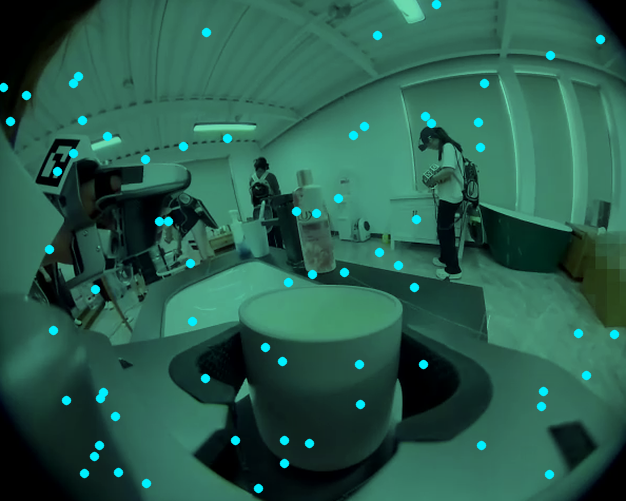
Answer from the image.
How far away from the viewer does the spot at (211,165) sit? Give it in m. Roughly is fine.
3.9 m.
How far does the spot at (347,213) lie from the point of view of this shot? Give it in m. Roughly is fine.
3.1 m.
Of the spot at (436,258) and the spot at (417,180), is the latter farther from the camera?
Yes.
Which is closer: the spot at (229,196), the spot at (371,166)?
The spot at (371,166).
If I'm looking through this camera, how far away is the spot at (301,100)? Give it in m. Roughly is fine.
2.6 m.
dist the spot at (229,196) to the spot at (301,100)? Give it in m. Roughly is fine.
3.4 m.
